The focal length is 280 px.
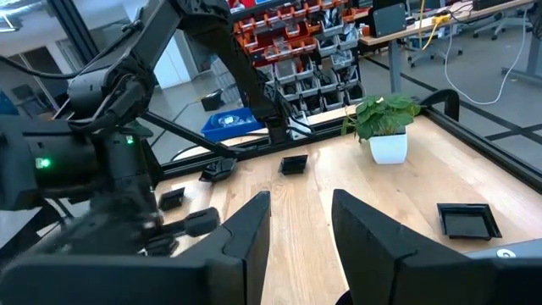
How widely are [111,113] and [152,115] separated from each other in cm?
44.3

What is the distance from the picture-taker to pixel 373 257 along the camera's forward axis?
0.071 meters

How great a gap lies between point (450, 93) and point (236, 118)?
6.494ft

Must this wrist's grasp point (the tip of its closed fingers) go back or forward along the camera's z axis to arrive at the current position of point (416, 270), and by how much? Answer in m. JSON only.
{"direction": "back", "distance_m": 0.056}

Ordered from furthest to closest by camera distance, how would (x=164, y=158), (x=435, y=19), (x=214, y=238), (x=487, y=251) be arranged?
(x=164, y=158) → (x=435, y=19) → (x=487, y=251) → (x=214, y=238)

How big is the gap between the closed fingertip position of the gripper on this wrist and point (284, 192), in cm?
45.6

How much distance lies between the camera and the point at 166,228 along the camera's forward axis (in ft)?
0.981

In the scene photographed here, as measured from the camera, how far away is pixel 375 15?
2.035m

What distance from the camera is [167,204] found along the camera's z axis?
62.4 cm

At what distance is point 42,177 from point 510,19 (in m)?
5.167

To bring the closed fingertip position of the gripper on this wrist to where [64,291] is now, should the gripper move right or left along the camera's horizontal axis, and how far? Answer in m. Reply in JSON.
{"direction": "left", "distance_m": 0.038}

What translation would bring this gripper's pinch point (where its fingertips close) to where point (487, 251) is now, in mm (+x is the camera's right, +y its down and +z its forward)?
(131, 45, 69)

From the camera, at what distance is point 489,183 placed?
43.0 centimetres

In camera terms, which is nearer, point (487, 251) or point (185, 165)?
point (487, 251)

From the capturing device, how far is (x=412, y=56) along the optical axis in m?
3.722

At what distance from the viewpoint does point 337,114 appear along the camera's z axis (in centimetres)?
83.7

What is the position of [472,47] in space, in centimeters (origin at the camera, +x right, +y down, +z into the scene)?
(268.7, -143.0, 363.6)

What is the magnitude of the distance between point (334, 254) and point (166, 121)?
0.516 m

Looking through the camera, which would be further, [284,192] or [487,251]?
[284,192]

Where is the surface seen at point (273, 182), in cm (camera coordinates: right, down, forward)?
(0.1, 6.2, 60.7)

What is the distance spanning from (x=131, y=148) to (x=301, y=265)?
275mm

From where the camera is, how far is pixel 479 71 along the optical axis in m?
2.895

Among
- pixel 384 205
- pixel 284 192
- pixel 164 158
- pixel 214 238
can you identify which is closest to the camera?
pixel 214 238

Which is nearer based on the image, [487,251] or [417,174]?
[487,251]

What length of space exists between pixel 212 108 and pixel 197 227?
386.6 cm

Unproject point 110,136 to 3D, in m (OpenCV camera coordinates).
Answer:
(-0.168, -0.018, 0.283)

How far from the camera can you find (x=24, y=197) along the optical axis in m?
0.212
